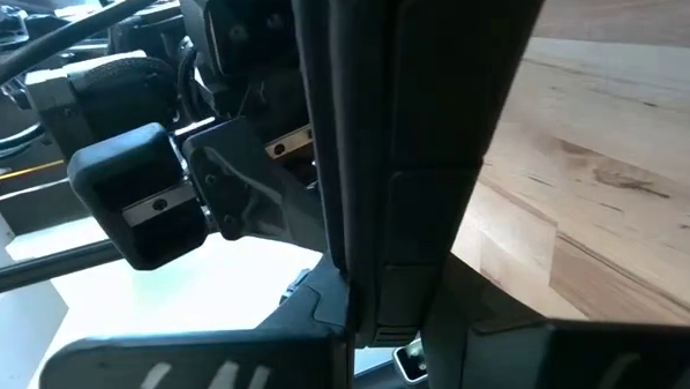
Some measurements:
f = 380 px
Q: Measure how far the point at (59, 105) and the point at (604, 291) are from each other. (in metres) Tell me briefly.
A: From the point at (59, 105) to the point at (604, 291) it is 0.255 m.
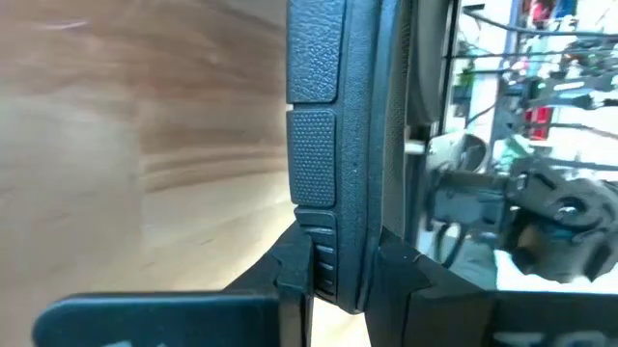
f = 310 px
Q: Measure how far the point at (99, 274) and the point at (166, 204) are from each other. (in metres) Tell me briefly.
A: From the point at (99, 274) to the point at (166, 204) it is 0.023 m.
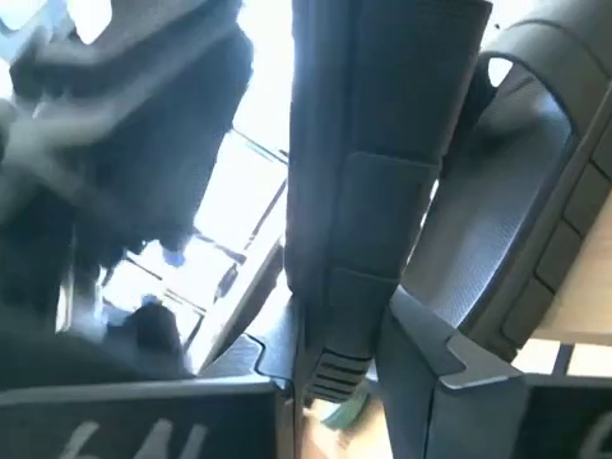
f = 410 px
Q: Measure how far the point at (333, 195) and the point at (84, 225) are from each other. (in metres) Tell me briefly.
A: From the point at (333, 195) to the point at (84, 225) it is 0.159 m.
